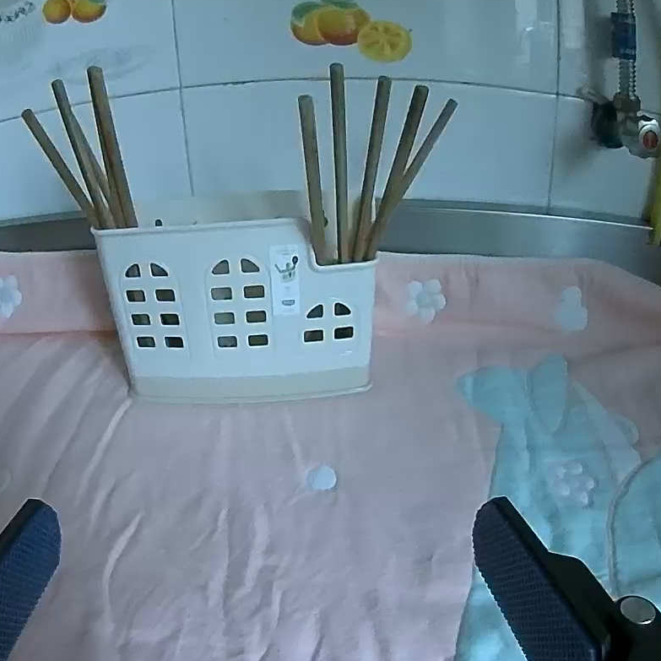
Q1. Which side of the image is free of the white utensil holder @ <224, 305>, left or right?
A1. Right.

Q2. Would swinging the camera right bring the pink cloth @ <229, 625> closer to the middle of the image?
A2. No.

